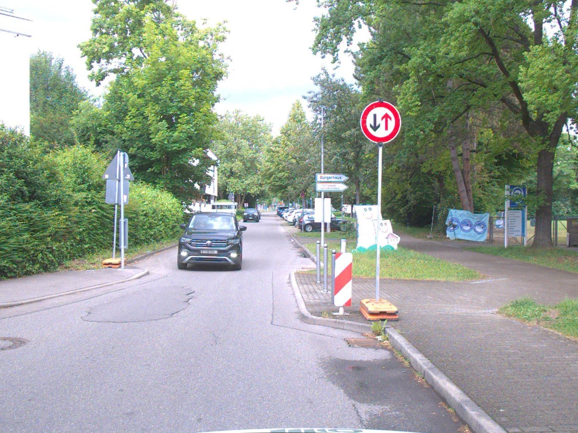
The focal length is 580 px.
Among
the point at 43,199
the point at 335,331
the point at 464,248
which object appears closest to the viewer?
the point at 335,331

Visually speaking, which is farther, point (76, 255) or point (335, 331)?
point (76, 255)

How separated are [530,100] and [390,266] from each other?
580cm

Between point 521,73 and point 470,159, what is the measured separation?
26154 mm

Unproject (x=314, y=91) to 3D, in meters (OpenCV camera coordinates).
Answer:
(1.09, -5.13, 25.18)

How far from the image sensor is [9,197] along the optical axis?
1236 centimetres

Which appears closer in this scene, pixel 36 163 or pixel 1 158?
pixel 1 158

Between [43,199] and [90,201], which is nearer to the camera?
[43,199]

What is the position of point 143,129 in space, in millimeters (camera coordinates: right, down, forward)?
(-7624, -4327, 30410)

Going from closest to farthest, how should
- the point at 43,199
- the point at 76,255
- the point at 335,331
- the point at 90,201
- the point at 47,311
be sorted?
1. the point at 335,331
2. the point at 47,311
3. the point at 43,199
4. the point at 76,255
5. the point at 90,201

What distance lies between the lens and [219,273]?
50.3ft

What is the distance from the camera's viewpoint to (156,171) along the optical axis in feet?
100

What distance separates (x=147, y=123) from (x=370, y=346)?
82.1ft

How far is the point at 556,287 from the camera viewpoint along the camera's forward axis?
46.8 ft

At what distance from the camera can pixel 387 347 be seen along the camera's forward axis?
6991 millimetres

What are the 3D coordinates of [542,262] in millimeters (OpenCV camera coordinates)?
(9054, 1571, 20860)

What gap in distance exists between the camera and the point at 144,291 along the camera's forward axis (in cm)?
1181

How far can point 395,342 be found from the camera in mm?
7232

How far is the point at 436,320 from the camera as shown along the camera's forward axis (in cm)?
796

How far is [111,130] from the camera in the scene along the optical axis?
31.1 metres

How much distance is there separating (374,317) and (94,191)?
439 inches

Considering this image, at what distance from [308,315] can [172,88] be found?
24.5 meters

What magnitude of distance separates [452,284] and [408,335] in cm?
712
